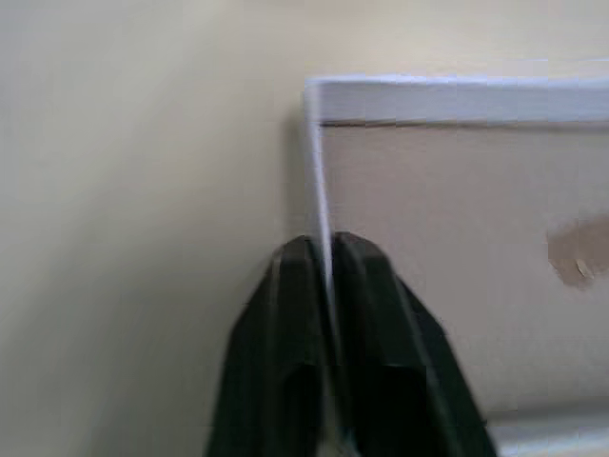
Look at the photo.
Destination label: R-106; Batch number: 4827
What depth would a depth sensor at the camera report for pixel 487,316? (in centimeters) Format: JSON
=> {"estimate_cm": 10.2}
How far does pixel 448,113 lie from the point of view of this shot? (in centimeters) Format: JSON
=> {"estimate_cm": 11.9}
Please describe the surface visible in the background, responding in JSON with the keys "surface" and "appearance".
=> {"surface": "flat, tabletop-like surface", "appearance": "plain, pale beige, slightly blurred"}
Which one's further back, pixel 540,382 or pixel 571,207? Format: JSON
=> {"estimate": "pixel 571,207"}
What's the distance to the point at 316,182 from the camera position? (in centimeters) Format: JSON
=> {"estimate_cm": 10.4}
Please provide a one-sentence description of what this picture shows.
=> A dark two-fingered gripper is positioned with its fingers on either side of the thin, pale edge of a shallow, open box or tray.
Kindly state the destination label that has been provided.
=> R-106
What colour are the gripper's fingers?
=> Black or very dark
